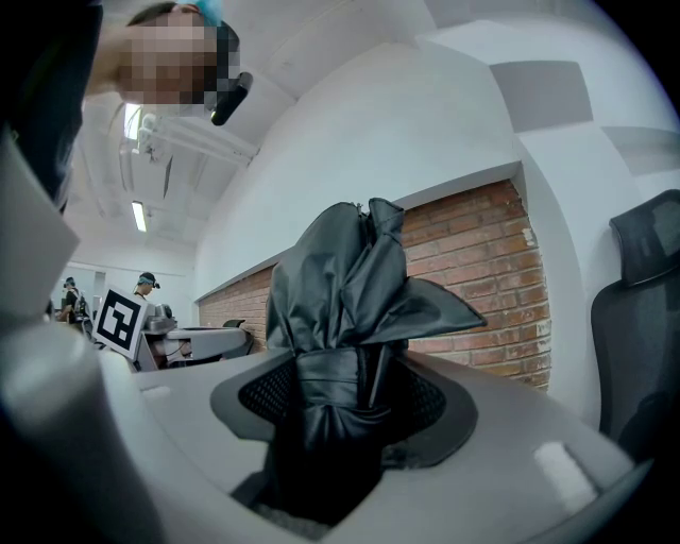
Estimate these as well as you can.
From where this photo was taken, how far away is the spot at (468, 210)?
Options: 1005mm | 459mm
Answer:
459mm
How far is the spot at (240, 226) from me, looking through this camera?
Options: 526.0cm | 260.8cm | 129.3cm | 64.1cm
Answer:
129.3cm
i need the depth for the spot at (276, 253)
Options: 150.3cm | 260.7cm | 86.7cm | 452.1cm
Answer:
86.7cm
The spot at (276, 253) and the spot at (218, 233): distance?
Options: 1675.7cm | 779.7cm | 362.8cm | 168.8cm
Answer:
168.8cm
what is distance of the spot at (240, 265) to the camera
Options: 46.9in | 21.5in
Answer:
46.9in
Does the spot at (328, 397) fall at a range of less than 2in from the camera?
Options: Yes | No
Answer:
No
